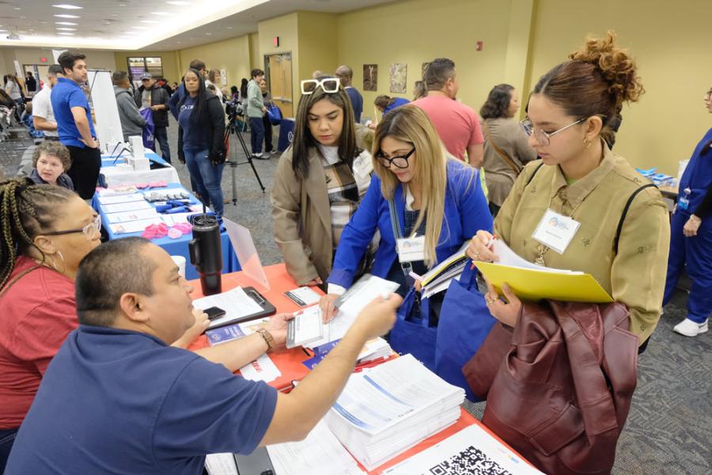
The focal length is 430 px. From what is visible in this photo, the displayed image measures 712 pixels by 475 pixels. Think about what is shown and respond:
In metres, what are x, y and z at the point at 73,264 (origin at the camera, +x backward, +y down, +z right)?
(-1.33, 0.08, -0.86)

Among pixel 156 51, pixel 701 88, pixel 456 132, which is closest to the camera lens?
pixel 456 132

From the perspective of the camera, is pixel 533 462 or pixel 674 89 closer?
pixel 533 462

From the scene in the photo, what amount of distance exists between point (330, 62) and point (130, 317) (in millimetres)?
9711

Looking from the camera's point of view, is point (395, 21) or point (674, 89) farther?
point (395, 21)

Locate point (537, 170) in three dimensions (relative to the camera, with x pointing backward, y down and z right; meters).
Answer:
(-1.31, -0.20, 0.55)

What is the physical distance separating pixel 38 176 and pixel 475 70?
217 inches

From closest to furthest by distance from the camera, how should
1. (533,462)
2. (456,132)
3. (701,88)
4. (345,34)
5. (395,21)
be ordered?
(533,462)
(456,132)
(701,88)
(395,21)
(345,34)

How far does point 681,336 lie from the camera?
2834 millimetres

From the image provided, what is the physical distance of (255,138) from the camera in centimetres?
874

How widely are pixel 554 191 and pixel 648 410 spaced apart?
1.66 meters

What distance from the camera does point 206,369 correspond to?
2.55ft

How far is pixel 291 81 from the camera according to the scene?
9852 mm

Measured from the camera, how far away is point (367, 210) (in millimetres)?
1699

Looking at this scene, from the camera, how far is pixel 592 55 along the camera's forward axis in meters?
1.07

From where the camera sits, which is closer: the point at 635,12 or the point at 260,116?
the point at 635,12

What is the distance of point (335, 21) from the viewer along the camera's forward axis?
30.8 feet

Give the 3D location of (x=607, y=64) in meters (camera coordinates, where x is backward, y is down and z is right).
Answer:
(-1.05, -0.42, 0.61)

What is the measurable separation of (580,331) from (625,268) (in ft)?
0.68

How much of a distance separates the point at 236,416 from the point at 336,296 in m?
0.84

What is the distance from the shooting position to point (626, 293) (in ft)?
3.32

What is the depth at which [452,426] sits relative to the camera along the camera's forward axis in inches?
41.5

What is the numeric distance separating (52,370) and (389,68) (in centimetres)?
820
